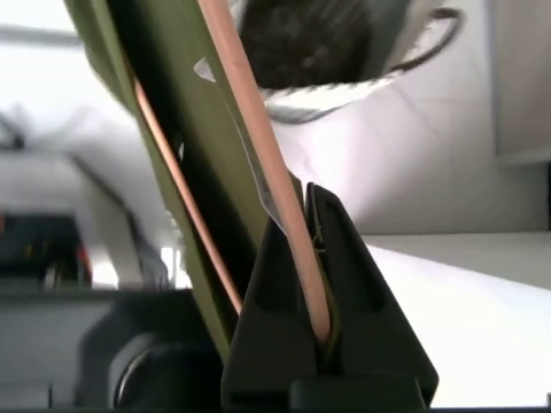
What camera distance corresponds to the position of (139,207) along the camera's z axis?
0.95m

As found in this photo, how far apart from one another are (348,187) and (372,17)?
0.45 meters

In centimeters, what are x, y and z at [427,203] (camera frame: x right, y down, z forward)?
(48.3, -1.0, 117.2)

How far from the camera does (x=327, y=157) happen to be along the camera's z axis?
1.08 metres

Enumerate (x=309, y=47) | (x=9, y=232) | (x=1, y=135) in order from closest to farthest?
(x=9, y=232) < (x=1, y=135) < (x=309, y=47)

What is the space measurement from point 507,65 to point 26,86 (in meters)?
1.36

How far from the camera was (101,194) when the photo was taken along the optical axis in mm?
709

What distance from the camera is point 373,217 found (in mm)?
1122

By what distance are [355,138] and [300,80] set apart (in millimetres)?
235

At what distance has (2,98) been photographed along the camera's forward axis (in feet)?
2.87

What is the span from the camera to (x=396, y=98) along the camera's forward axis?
1131mm

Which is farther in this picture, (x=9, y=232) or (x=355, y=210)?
(x=355, y=210)

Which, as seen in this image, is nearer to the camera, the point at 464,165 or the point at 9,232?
the point at 9,232

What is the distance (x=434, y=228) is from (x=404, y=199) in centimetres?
14.4

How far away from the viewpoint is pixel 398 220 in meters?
1.15

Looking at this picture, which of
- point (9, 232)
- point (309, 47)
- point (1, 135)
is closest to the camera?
point (9, 232)

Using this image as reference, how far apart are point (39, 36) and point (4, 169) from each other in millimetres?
431

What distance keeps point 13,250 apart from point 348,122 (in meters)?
0.88

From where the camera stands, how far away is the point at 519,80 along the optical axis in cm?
111.8

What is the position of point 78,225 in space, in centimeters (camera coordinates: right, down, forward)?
(-36.9, 3.5, 69.0)

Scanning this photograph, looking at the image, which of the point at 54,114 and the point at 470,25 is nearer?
the point at 54,114

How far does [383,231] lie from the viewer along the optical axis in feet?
3.72

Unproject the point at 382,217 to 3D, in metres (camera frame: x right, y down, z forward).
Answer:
(0.329, 0.033, 1.131)
